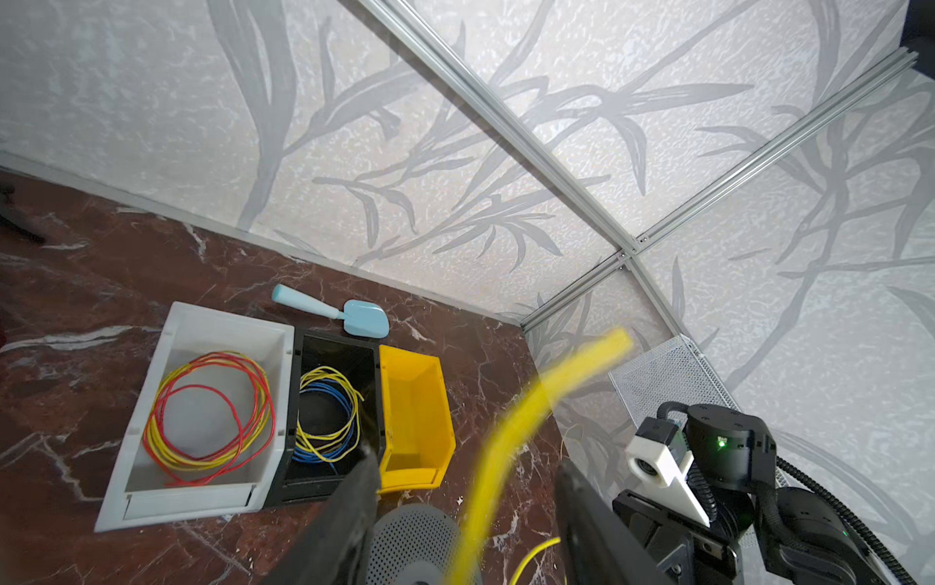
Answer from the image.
Test item: indicate whether the blue-and-yellow coil @ (351, 409) is located left or right of the gripper. Tell me briefly. Answer: Easy: left.
How far across, left or right, is the red-and-orange coil @ (264, 404) from the jaws? Tell me briefly. Answer: Maybe 8.4 inches left.
If the hand keeps moving straight where it points, how far until the fingertips are level with the red-and-orange coil @ (264, 404)? Tell me briefly. Answer: Something like 8.1 inches.
